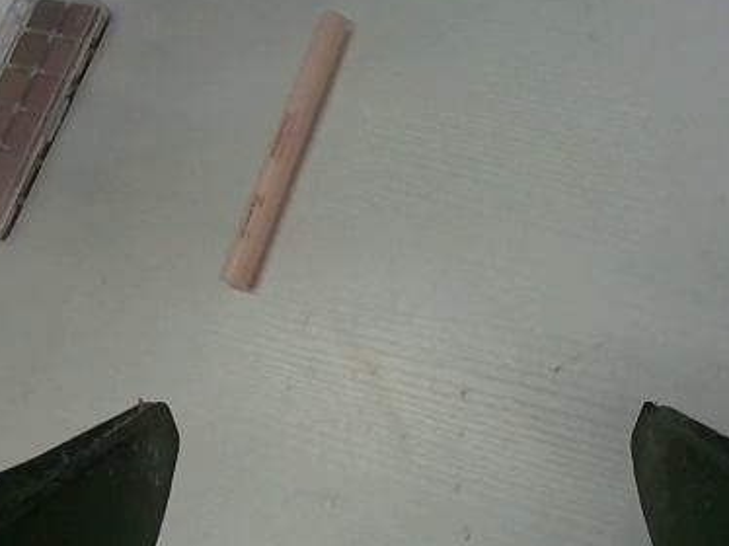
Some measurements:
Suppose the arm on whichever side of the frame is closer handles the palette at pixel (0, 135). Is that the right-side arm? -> No.
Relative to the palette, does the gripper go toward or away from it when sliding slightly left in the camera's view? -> Toward.
